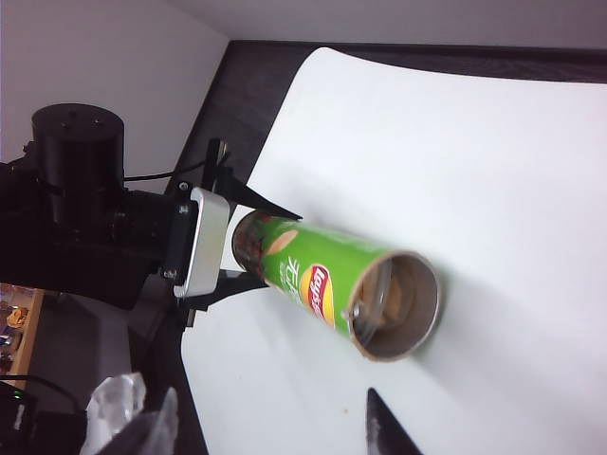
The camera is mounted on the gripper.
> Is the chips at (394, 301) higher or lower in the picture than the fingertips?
higher
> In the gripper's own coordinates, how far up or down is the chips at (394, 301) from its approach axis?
down by 0.108 m
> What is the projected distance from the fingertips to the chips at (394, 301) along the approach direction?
0.154 m
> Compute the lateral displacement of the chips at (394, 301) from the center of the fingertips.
right by 0.061 m
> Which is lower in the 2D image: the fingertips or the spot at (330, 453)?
the spot at (330, 453)
